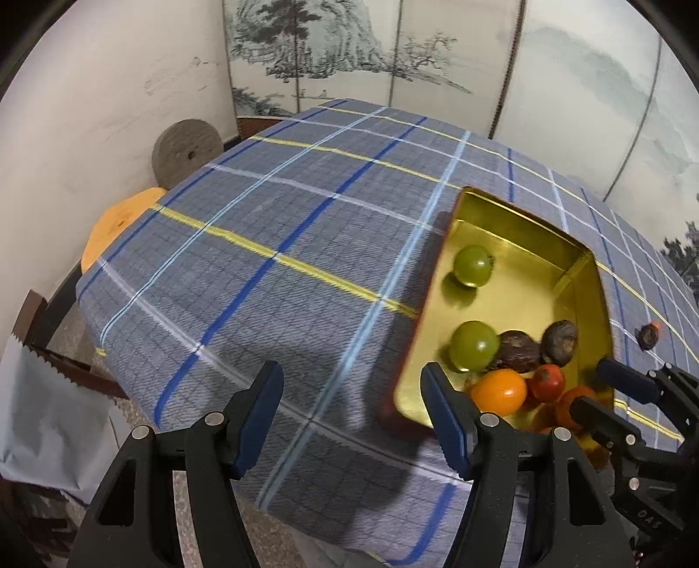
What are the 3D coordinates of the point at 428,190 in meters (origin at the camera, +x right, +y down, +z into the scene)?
(0.099, -0.134, 0.314)

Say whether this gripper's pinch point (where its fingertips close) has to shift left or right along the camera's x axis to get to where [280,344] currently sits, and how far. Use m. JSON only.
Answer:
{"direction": "left", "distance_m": 0.051}

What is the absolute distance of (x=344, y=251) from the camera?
9.64 inches

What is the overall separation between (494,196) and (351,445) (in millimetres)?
261

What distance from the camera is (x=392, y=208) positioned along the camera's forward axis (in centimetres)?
28.6

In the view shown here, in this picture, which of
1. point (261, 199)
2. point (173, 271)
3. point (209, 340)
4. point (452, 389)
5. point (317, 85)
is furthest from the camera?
point (317, 85)

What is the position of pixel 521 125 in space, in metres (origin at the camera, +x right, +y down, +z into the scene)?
(0.564, -0.561, 0.615)

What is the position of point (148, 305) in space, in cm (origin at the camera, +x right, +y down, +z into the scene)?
(-18.9, 0.9, 20.0)

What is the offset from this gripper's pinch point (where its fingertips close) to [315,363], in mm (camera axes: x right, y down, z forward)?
(-24, 13, 53)

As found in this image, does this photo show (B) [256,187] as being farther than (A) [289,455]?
Yes

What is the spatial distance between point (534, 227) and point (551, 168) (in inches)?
29.68

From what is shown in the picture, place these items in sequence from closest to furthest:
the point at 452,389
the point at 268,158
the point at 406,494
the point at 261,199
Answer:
the point at 452,389, the point at 406,494, the point at 261,199, the point at 268,158

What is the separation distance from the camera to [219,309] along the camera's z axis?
0.20 m

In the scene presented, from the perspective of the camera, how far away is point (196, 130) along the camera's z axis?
1.10m

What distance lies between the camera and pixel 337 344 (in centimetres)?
19.3

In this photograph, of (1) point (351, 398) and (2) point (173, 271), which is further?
(2) point (173, 271)

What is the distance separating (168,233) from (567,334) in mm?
417

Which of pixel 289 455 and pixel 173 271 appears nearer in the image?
pixel 289 455

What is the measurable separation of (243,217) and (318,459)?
0.25 meters

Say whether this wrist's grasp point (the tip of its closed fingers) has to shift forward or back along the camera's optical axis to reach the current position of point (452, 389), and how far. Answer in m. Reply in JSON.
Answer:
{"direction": "back", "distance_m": 0.039}

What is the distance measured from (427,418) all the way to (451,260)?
0.15 meters

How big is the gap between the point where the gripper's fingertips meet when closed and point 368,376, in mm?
55

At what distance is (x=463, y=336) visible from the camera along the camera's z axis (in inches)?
6.58

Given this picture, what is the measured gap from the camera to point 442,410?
8.7 cm

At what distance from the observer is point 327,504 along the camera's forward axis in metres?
0.13

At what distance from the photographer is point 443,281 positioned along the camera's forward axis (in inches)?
8.99

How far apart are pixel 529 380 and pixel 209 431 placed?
7.87 inches
